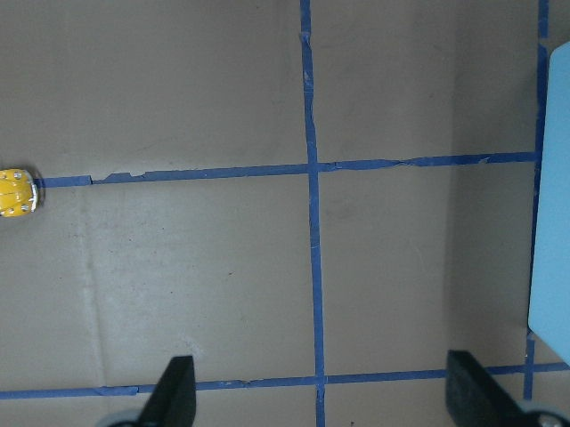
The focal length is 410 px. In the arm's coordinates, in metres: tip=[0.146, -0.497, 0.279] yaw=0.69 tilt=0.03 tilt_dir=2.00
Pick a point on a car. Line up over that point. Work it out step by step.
Car: pixel (19, 190)
Where the gripper would land: (297, 244)
Gap right in the image ≈ -0.282 m
Gap up in the image ≈ 0.064 m
Image right, in the arm's axes = (cos(yaw), sin(yaw)) = (cos(0.69), sin(0.69)) = (0.771, 0.637)
Image up, in the arm's axes = (-sin(yaw), cos(yaw)) = (-0.637, 0.771)
Move = gap right × image right + gap up × image up = -0.282 × (0.771, 0.637) + 0.064 × (-0.637, 0.771) = (-0.258, -0.130) m
New position = tip + move = (0.146, -0.497) + (-0.258, -0.130) = (-0.112, -0.627) m
Distance to move = √((-0.258)² + (-0.130)²) = 0.289 m
Lined up before the move (within 0.02 m)? 0.289 ≥ 0.02, so no
